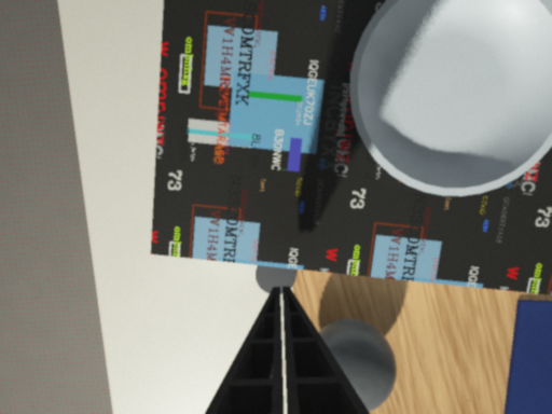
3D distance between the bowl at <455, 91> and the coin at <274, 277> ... 12.2 centimetres
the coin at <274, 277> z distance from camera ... 19.1 centimetres
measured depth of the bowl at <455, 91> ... 14.4 centimetres
